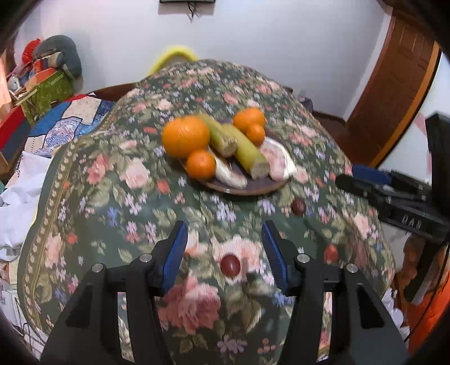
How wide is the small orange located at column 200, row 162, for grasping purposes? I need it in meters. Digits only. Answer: 0.036
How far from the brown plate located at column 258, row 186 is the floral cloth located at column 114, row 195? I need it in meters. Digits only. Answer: 0.194
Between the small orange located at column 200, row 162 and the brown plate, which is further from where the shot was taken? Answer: brown plate
